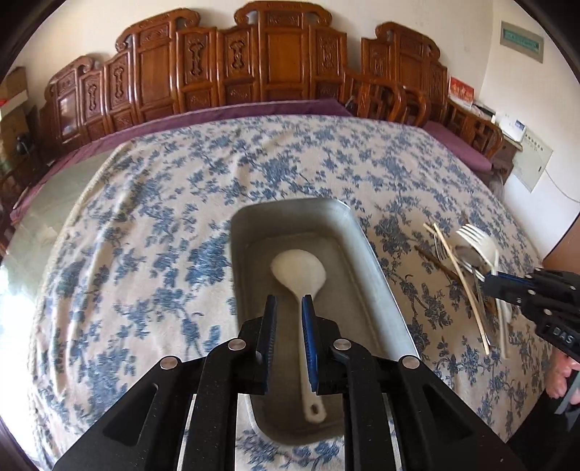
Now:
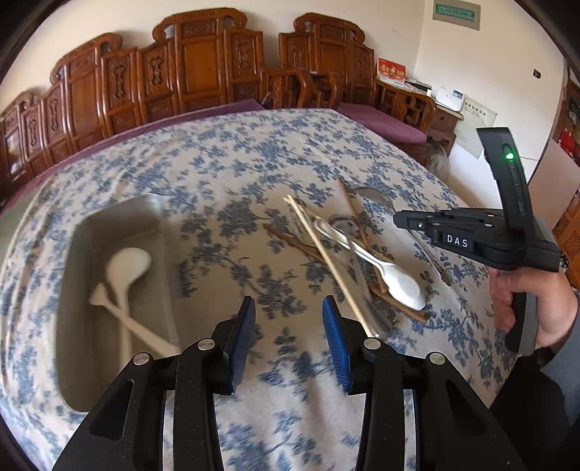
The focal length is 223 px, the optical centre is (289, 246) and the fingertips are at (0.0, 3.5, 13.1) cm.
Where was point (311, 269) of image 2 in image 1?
[452, 290]
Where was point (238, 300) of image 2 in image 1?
[411, 312]
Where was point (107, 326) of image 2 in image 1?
[279, 335]
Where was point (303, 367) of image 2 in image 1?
[452, 366]
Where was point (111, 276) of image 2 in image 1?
[286, 281]
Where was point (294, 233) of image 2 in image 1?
[437, 257]
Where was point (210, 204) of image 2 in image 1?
[364, 216]
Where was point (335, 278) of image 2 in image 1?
[468, 300]
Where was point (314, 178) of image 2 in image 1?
[436, 206]
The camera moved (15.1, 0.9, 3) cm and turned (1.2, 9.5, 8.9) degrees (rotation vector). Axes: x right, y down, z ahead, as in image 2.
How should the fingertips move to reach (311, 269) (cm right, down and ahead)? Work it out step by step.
In image 1: (452, 290)
Lens distortion: too large to triangulate
Depth ≈ 22.5 cm
Right of the camera = (x − centre x) × depth ÷ focal length = (311 − 289) × 22.5 ÷ 223 = 2.2 cm
Down from the camera = (y − centre y) × depth ÷ focal length = (269 − 246) × 22.5 ÷ 223 = 2.3 cm
From the fingertips = (right, down, depth) − fingertips = (2.2, 2.3, 22.5) − (0.0, 3.5, 13.1) = (2.2, -1.2, 9.4) cm
Between the fingers? no
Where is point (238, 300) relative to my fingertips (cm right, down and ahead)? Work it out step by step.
In image 1: (411, 312)
Lens distortion: too large to triangulate
Depth ≈ 19.6 cm
Right of the camera ≈ -4.7 cm
Down from the camera ≈ 4.9 cm
From the fingertips = (right, down, depth) − fingertips = (-4.7, 4.9, 19.6) − (0.0, 3.5, 13.1) = (-4.7, 1.4, 6.5) cm
Between the fingers? no
